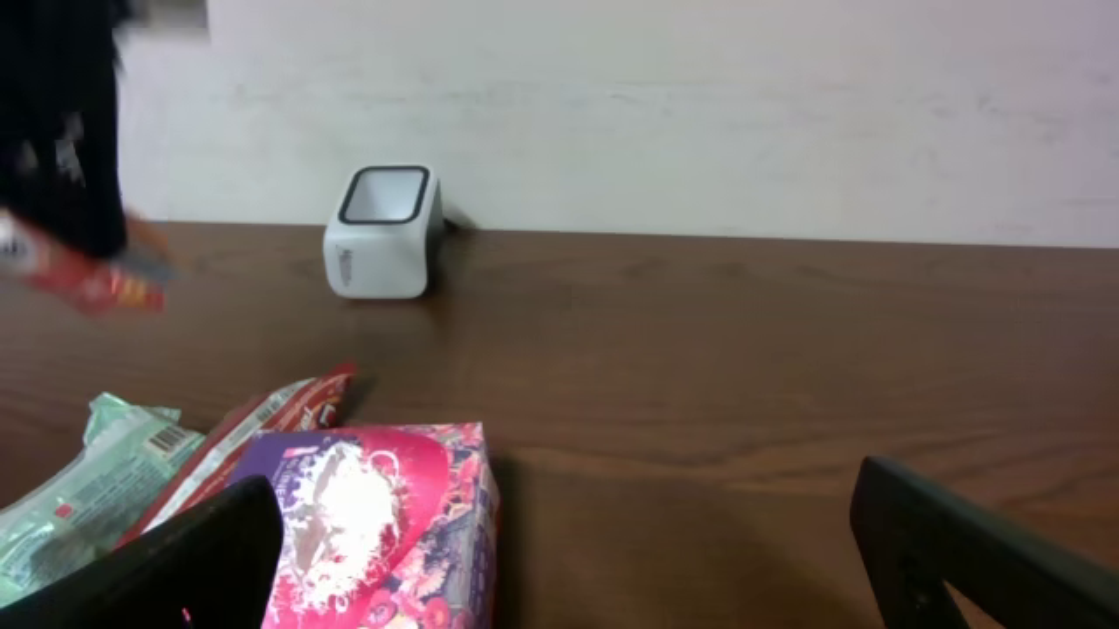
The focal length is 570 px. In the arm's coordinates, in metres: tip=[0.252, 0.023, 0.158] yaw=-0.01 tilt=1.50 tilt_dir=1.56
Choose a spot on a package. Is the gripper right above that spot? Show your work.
Package: at (63, 525)
Going straight down, the gripper lands: below the picture
Offset right in the picture ~ -0.226 m
Offset up in the picture ~ 0.110 m
Picture right, in the arm's axes = (cos(yaw), sin(yaw)) = (cos(-0.01), sin(-0.01)) = (1.000, -0.010)
Picture up, in the arm's axes = (-sin(yaw), cos(yaw)) = (0.010, 1.000)
Move = offset right * picture right + offset up * picture up = -0.226 * (1.000, -0.010) + 0.110 * (0.010, 1.000) = (-0.225, 0.112) m
Target = tip + move = (0.252, 0.023) + (-0.225, 0.112) = (0.027, 0.135) m
Distance to move = sqrt((-0.225)**2 + 0.112**2) = 0.251 m
Lined up (within 0.02 m)? 0.251 >= 0.02, so no
